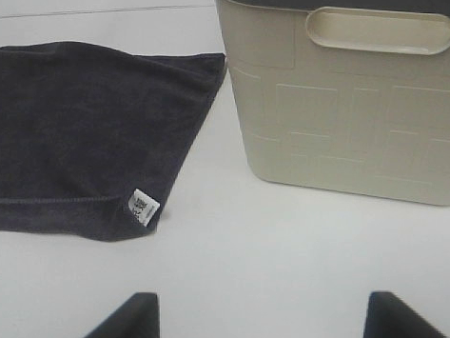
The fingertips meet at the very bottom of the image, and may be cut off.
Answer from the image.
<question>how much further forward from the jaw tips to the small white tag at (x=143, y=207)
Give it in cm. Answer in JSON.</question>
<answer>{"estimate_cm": 30.2}</answer>
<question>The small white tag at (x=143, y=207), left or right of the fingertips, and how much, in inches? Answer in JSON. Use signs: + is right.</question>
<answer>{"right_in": -3.9}</answer>
